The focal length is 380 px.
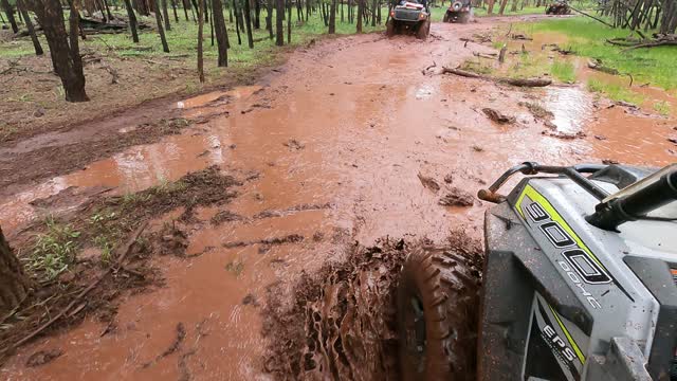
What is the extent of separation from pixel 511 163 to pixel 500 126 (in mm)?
1665

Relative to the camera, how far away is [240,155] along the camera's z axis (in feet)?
17.7

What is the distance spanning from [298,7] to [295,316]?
2304 cm

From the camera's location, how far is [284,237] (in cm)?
366

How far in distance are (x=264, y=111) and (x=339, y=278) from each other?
494 cm

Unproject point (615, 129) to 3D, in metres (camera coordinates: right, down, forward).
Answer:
(4.75, -1.04, 6.50)

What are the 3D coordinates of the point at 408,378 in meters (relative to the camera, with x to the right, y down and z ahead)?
(0.36, 0.96, 1.95)

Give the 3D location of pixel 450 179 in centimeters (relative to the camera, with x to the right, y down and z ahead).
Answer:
(140, -14, 477)

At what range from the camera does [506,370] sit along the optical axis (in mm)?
1373

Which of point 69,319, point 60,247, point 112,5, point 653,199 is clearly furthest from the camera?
point 112,5

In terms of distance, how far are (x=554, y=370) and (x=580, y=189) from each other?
30.0 inches

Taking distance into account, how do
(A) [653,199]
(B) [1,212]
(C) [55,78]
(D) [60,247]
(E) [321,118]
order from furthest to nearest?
(C) [55,78] > (E) [321,118] > (B) [1,212] > (D) [60,247] > (A) [653,199]

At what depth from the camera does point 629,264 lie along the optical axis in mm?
1143

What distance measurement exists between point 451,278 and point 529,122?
5.99 meters

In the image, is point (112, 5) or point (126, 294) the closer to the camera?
point (126, 294)

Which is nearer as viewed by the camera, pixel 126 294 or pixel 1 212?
pixel 126 294

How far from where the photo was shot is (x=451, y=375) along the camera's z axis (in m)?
1.58

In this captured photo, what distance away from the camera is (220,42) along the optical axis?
10367mm

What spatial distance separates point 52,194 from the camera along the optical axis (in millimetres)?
4402

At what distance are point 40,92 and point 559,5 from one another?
116 ft

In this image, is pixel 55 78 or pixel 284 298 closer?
pixel 284 298

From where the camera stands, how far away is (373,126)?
6.59 m

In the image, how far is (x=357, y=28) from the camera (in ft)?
64.8
